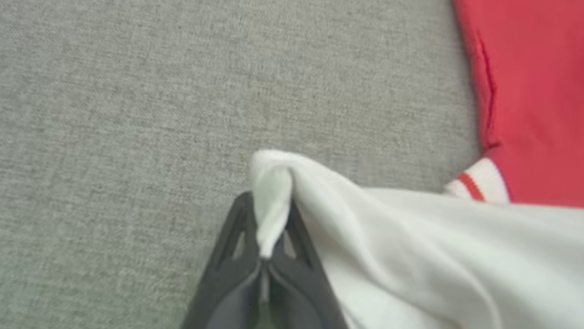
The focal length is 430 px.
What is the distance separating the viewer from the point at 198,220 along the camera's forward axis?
0.11 metres

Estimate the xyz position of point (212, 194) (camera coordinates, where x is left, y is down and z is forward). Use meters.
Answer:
(0.022, 0.008, 0.119)

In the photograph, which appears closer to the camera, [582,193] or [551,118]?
[582,193]

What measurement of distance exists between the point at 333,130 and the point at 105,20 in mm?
91

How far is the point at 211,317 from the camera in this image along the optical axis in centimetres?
6.8

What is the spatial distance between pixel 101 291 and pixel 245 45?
9.8 centimetres

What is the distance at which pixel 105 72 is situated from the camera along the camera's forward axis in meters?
0.13

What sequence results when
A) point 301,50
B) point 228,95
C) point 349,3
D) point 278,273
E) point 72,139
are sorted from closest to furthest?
point 278,273 < point 72,139 < point 228,95 < point 301,50 < point 349,3

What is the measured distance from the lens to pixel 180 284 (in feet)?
0.34

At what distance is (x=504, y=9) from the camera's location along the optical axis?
20.8cm

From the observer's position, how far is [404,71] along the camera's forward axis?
0.17 meters

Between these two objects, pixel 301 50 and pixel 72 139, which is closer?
pixel 72 139

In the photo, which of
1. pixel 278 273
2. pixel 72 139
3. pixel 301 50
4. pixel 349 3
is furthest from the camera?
pixel 349 3

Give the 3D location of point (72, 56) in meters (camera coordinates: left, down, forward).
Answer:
(0.073, -0.037, 0.136)

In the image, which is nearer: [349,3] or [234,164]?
[234,164]

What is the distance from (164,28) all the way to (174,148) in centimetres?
5.4

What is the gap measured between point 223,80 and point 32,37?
6.7cm

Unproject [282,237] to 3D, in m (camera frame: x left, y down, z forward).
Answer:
(0.002, 0.014, 0.084)

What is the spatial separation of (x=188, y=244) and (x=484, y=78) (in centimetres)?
12.7

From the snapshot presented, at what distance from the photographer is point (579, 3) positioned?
0.740ft

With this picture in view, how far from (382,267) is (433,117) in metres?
0.08

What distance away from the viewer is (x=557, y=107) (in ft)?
0.55

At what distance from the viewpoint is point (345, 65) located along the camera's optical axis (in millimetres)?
161
